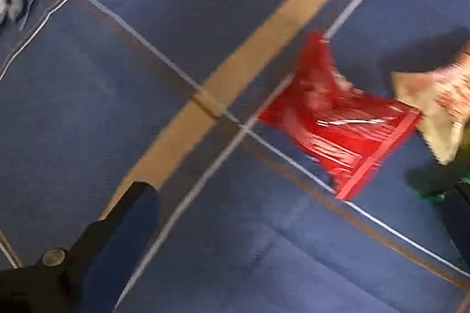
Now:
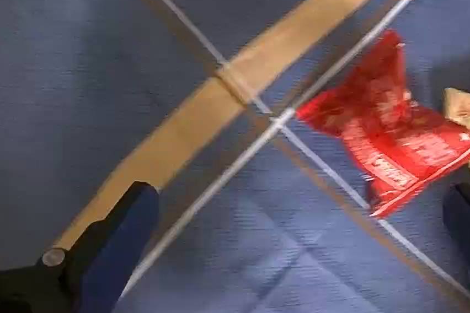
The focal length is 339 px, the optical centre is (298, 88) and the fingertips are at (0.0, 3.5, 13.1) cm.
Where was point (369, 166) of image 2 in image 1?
[313, 151]
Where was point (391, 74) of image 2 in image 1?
[317, 67]
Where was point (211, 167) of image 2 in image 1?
[194, 170]
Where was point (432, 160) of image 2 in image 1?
[370, 136]
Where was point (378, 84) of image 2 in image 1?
[306, 77]
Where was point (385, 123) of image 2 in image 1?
[313, 109]
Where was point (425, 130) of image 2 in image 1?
[354, 111]
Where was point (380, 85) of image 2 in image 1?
[307, 78]
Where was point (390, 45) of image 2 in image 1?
[314, 41]
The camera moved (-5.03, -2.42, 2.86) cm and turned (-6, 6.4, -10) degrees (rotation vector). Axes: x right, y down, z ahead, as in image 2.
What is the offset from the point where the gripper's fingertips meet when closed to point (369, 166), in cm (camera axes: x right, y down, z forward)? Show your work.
In image 1: (313, 151)
Lens distortion: small
With the camera's turn undone = (313, 151) rotated by (6, -6.4, 10) degrees = (267, 113)
Parallax in x = 267 - 369 = -102 px
Pixels from centre = 267 - 298 = -31 px
Depth = (focal length × move right - pixels from centre × move ahead) / parallax = (339 × (-5.03) - (-31) × 2.86) / (-102) = (-1705.17 - (-88.66)) / (-102) = -1616.51 / (-102) = 15.8 cm
Right of the camera ≈ 3.4 cm
Down from the camera ≈ 3.8 cm
From the fingertips = (right, down, depth) - fingertips = (3.4, 3.8, 15.8) - (0.0, 3.5, 13.1) = (3.4, 0.3, 2.7) cm
Between the fingers? no
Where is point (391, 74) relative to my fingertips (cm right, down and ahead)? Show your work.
In image 1: (317, 67)
Lens distortion: small
With the camera's turn undone = (317, 67) rotated by (6, -6.4, 10) degrees = (286, 32)
Parallax in x = 286 - 391 = -105 px
Pixels from centre = 286 - 298 = -12 px
Depth = (focal length × move right - pixels from centre × move ahead) / parallax = (339 × (-5.03) - (-12) × 2.86) / (-105) = (-1705.17 - (-34.32)) / (-105) = -1670.85 / (-105) = 15.9 cm
Right of the camera = (x - centre x) × depth / focal length = (391 - 298) × 15.9 / 339 = 4.4 cm
Down from the camera = (y - centre y) × depth / focal length = (74 - 88) × 15.9 / 339 = -0.7 cm
From the fingertips = (right, down, depth) - fingertips = (4.4, -0.7, 15.9) - (0.0, 3.5, 13.1) = (4.4, -4.2, 2.8) cm
Between the fingers? no
